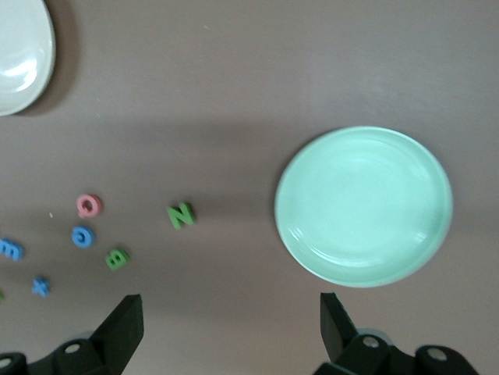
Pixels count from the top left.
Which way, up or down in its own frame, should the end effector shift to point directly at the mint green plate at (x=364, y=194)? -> up
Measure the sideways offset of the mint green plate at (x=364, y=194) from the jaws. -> 15.2 centimetres to the right
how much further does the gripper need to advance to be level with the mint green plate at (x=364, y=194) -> 21.1 centimetres
